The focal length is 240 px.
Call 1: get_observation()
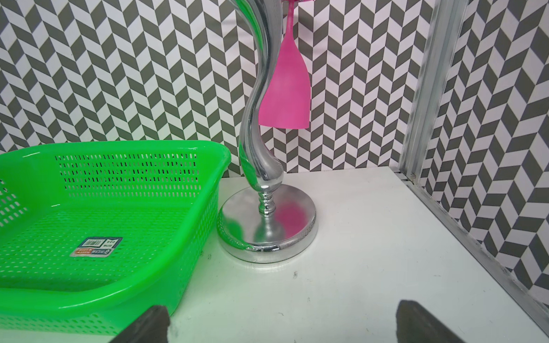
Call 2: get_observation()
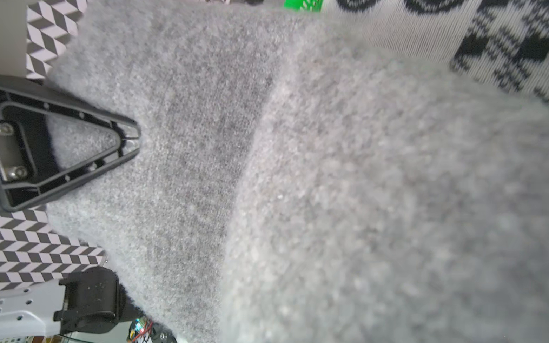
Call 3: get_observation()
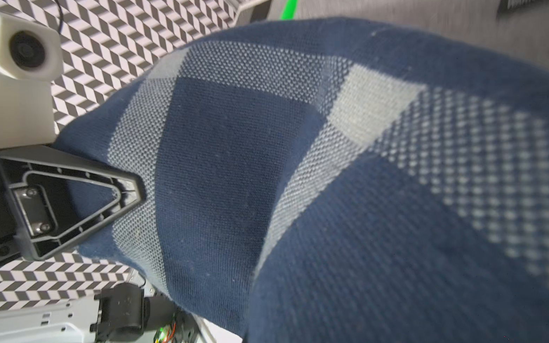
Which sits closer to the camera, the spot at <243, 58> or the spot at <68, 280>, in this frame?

the spot at <243, 58>

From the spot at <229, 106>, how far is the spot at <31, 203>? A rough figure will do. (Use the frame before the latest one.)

roughly 0.12m

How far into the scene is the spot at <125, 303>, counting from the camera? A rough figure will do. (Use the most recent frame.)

roughly 0.39m

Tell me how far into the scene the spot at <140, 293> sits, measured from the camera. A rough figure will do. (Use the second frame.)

roughly 0.13m

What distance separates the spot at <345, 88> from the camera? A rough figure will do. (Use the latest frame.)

roughly 0.08m

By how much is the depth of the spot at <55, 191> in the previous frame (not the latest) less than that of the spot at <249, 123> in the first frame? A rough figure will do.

0.16m

